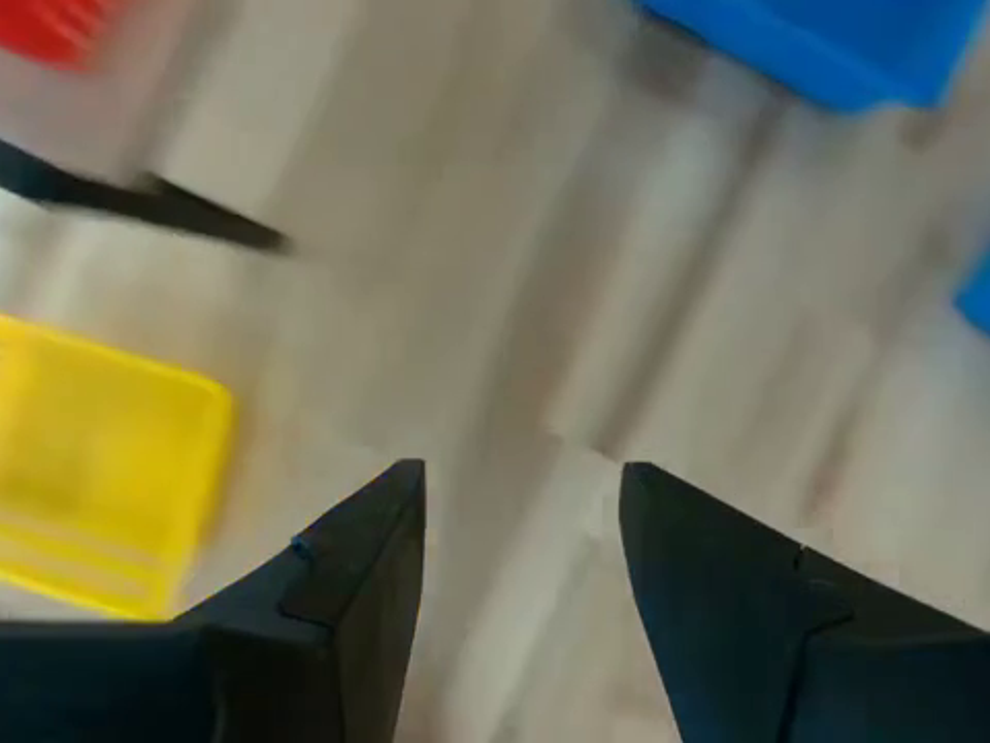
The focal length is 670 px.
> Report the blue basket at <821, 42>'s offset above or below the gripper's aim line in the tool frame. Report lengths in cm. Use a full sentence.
The up/down move of the end effector in its own frame that lines it up with the blue basket at <821, 42> is 9.4 cm up.
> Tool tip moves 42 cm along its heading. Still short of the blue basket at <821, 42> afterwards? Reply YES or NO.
NO
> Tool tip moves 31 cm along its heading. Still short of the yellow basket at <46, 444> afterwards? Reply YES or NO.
NO
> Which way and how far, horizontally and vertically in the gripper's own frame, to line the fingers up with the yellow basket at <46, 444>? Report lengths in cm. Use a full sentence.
To line the gripper up with the yellow basket at <46, 444> in its own frame, it should move 23.8 cm to the left and 9.7 cm down.
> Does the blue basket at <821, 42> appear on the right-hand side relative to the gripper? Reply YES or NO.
YES
